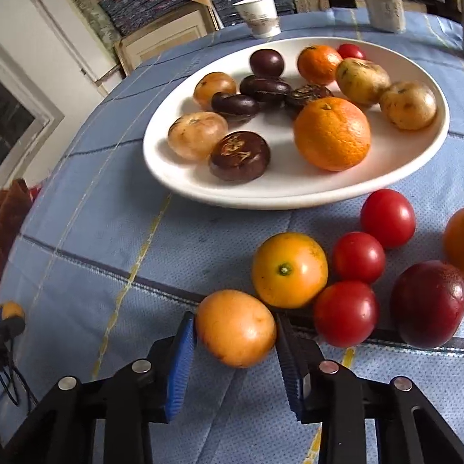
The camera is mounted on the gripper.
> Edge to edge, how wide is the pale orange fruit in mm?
37 mm wide.
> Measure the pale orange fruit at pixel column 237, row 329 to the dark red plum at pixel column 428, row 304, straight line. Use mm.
I get 79 mm.
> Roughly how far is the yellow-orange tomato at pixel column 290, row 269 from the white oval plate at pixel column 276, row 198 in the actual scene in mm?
About 35 mm.
